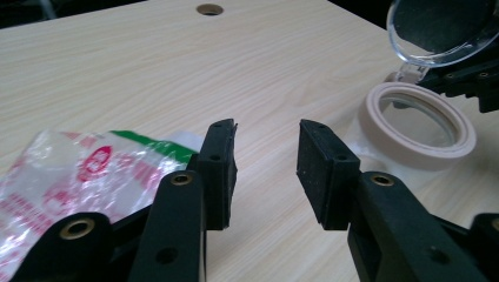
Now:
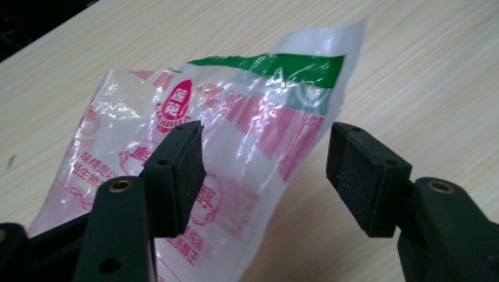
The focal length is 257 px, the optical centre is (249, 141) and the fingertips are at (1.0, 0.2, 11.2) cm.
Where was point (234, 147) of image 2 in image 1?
[136, 198]
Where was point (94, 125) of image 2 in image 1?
[24, 170]
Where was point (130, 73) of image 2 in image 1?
[61, 133]
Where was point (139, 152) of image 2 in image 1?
[60, 195]
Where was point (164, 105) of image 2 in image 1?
[86, 161]
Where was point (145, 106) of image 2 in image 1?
[69, 160]
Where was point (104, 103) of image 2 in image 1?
[33, 153]
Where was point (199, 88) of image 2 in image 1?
[117, 154]
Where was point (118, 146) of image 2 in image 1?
[42, 189]
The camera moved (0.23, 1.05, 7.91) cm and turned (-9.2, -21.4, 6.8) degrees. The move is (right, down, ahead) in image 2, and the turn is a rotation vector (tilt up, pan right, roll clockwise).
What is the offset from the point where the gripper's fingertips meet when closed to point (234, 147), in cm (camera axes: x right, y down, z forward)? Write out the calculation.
In image 1: (136, 198)
Lens distortion: small, but there's too little parallax to triangulate reliably
Depth by eye ≈ 10.2 cm
Right of the camera = (x - centre x) · depth / focal length = (234 - 249) · 10.2 / 257 = -0.6 cm
Down from the camera = (y - centre y) · depth / focal length = (147 - 141) · 10.2 / 257 = 0.2 cm
Offset = (right, down, depth) - fingertips = (-0.6, 0.2, 10.2) - (1.0, 0.2, 11.2) = (-1.6, 0.0, -1.0) cm
Between the fingers? yes
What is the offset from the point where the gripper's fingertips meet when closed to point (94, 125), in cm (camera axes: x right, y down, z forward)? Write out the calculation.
In image 1: (24, 170)
Lens distortion: small
Without the rotation = (24, 170) rotated by (9.2, 21.4, -6.8) degrees = (159, 143)
Disparity in x = 159 - 94 = 65 px
Pixels from centre = 159 - 249 = -90 px
Depth = (focal length · move right - pixels from centre · move ahead) / disparity = (257 · 0.23 - (-90) · 7.91) / 65 = (59.11 - (-711.9)) / 65 = 771.01 / 65 = 11.9 cm
Right of the camera = (x - centre x) · depth / focal length = (94 - 249) · 11.9 / 257 = -7.2 cm
Down from the camera = (y - centre y) · depth / focal length = (125 - 141) · 11.9 / 257 = -0.7 cm
Offset = (right, down, depth) - fingertips = (-7.2, -0.7, 11.9) - (1.0, 0.2, 11.2) = (-8.2, -0.9, 0.7) cm
Between the fingers? no
